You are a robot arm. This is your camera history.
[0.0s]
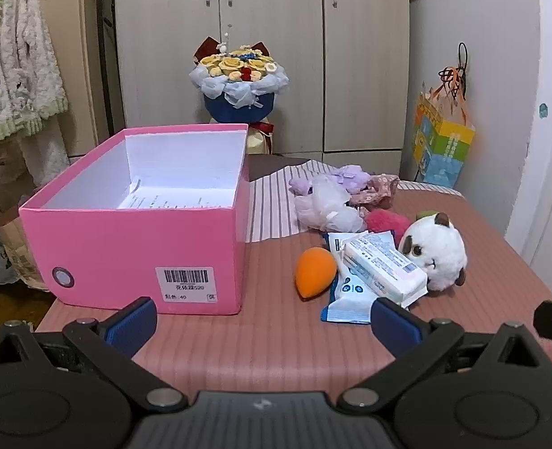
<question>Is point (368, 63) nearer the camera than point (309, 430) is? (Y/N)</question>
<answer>N.</answer>
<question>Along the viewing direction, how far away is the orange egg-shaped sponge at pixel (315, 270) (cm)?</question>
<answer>31.2 centimetres.</answer>
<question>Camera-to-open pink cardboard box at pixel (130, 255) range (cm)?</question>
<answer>25.7 centimetres.</answer>
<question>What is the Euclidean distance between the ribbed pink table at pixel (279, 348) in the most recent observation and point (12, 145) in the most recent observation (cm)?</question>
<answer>134.1 centimetres.</answer>
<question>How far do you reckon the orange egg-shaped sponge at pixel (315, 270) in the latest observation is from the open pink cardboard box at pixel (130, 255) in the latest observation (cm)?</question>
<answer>16.7 centimetres.</answer>
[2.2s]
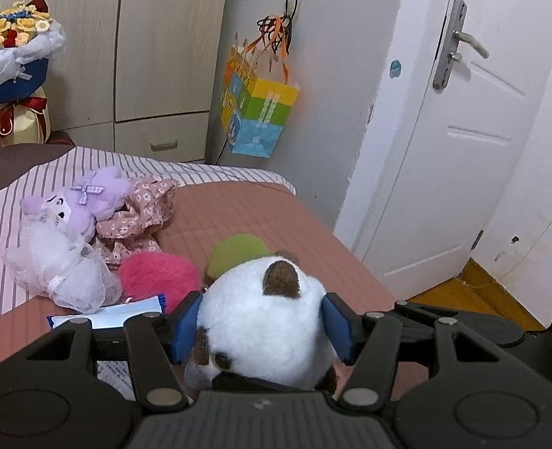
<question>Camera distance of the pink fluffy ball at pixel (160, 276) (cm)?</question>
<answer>22.3 centimetres.</answer>
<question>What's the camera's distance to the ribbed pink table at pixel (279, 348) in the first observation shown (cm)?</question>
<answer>26.3 centimetres.</answer>
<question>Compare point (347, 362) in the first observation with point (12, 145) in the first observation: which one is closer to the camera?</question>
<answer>Point (347, 362) in the first observation.</answer>
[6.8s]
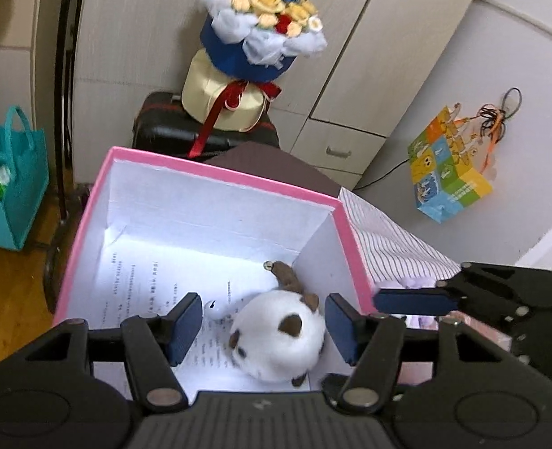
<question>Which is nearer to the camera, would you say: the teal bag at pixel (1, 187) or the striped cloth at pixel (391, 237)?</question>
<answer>The striped cloth.</answer>
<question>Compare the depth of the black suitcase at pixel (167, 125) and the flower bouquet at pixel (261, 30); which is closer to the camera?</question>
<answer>The flower bouquet.</answer>
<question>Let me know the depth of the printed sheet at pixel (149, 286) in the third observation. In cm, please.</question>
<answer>28.3 centimetres.</answer>
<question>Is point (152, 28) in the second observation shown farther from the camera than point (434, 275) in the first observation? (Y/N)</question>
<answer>Y.</answer>
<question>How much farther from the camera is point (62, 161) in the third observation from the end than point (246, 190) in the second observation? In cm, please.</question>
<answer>69.4 centimetres.</answer>
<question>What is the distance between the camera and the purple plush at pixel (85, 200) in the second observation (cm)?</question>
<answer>25.1 centimetres.</answer>
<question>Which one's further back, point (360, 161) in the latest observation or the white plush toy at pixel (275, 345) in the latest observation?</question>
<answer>Point (360, 161) in the latest observation.</answer>
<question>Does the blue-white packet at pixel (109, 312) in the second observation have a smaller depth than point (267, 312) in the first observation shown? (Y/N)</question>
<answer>Y.</answer>
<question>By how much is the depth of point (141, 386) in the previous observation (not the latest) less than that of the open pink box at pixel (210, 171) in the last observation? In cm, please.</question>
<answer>19.8 centimetres.</answer>
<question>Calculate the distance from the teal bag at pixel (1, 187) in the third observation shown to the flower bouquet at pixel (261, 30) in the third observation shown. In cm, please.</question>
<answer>70.6 centimetres.</answer>
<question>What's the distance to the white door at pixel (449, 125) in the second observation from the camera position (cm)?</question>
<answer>74.0 centimetres.</answer>
